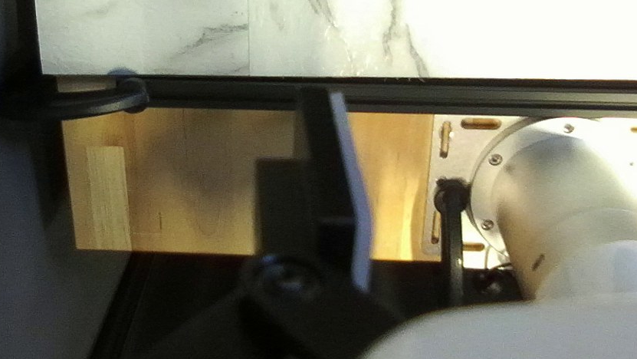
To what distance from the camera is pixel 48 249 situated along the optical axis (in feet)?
2.400

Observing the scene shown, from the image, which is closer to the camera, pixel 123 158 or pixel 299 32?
pixel 299 32

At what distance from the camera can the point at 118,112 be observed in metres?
0.596

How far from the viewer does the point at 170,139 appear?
2.122ft

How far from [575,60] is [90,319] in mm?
549

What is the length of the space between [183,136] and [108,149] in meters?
0.062

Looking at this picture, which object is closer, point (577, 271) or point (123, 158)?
point (577, 271)

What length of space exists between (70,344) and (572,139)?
1.642 ft

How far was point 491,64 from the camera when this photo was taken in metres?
0.609

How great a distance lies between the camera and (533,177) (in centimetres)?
56.3

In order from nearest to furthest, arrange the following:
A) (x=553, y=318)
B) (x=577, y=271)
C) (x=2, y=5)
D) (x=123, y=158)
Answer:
1. (x=553, y=318)
2. (x=577, y=271)
3. (x=2, y=5)
4. (x=123, y=158)

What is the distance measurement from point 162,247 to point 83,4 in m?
0.215

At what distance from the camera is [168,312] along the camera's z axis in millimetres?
984

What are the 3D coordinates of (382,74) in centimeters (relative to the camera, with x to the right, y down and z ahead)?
(4.6, -7.6, 61.4)

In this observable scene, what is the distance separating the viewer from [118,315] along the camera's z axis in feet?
3.146

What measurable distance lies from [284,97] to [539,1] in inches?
7.39

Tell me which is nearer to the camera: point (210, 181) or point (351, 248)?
point (351, 248)

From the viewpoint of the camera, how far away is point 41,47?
0.604 meters

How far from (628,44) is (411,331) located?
0.568 meters

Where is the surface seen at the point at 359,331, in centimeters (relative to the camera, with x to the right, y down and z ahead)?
(0.4, 1.7, 10.0)

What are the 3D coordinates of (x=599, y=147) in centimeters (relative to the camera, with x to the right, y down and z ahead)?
(19.4, -2.3, 61.0)

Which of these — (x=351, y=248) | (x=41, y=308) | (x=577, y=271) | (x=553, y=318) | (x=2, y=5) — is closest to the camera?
(x=553, y=318)

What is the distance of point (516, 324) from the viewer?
84mm
